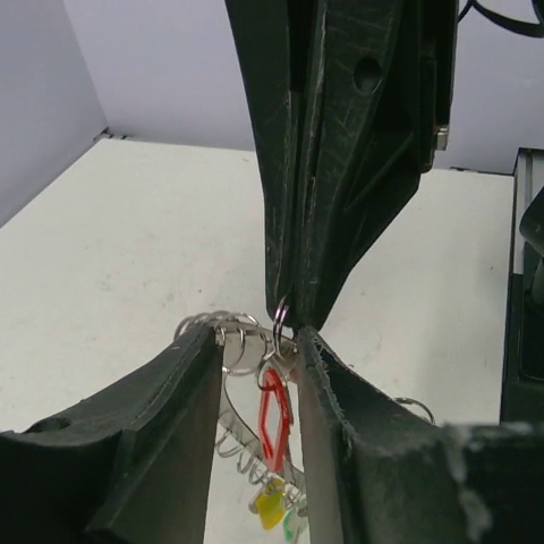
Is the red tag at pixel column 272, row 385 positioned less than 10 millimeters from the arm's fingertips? no
